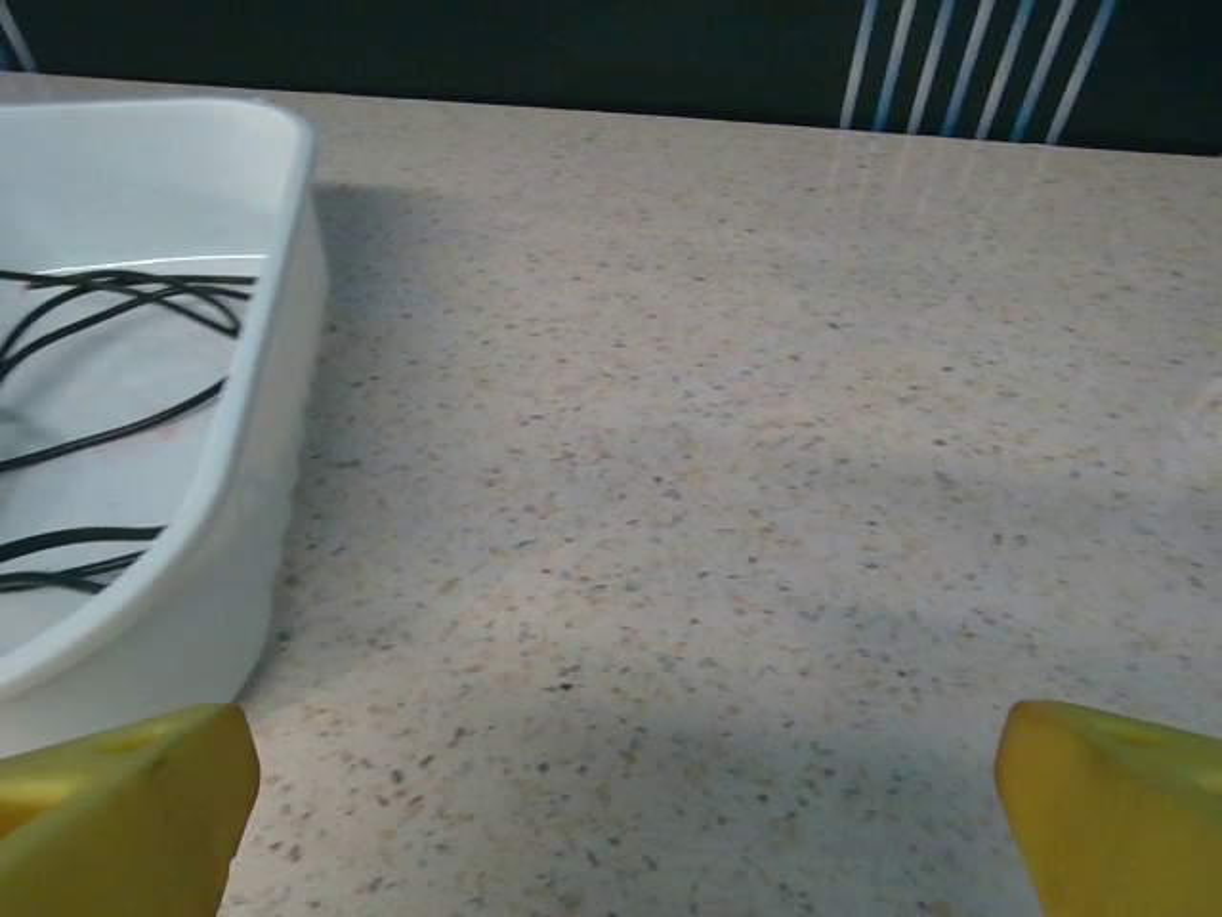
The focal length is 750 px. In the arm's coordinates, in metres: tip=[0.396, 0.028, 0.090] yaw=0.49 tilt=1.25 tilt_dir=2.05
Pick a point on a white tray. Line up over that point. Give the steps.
White tray: at (180, 186)
Going straight down, the gripper lands: below the picture
Offset right in the picture ≈ -0.167 m
Offset up in the picture ≈ 0.237 m
Picture right, in the arm's axes = (cos(yaw), sin(yaw)) = (cos(0.49), sin(0.49)) = (0.882, 0.471)
Picture up, in the arm's axes = (-sin(yaw), cos(yaw)) = (-0.471, 0.882)
Move = offset right × picture right + offset up × picture up = -0.167 × (0.882, 0.471) + 0.237 × (-0.471, 0.882) = (-0.259, 0.130) m
New position = tip + move = (0.396, 0.028) + (-0.259, 0.130) = (0.137, 0.158) m
Distance to move = √((-0.259)² + 0.130²) = 0.290 m
Lined up before moving (within 0.02 m)? 0.290 ≥ 0.02, so no
